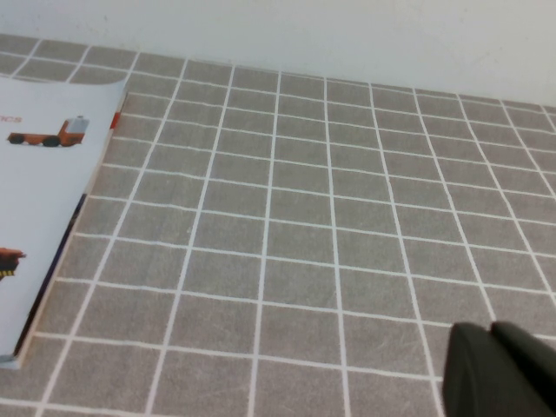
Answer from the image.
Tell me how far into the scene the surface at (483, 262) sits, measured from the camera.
~36.4 cm
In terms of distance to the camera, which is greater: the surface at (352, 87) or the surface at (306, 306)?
the surface at (352, 87)
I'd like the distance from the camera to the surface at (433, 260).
~35.9 cm
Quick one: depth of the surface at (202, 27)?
~52.5 cm
